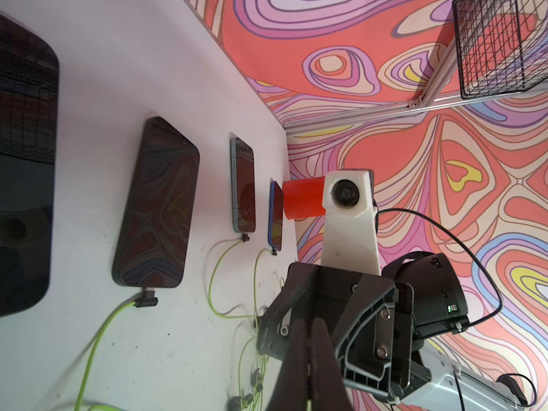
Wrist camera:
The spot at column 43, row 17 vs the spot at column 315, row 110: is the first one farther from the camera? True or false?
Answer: false
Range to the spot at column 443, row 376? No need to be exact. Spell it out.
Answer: two hundred sixty-eight millimetres
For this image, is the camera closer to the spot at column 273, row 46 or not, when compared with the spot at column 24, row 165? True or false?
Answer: false
